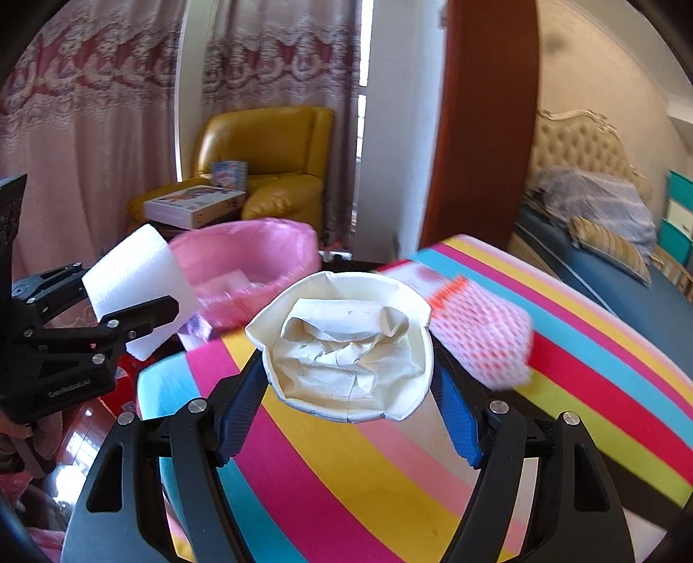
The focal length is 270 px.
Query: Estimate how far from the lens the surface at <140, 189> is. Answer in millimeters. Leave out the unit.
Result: 1063
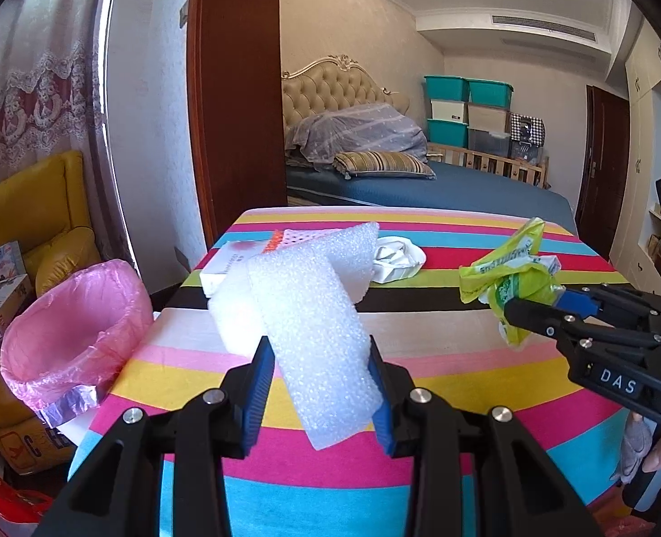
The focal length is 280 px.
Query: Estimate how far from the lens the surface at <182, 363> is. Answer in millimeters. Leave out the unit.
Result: 217
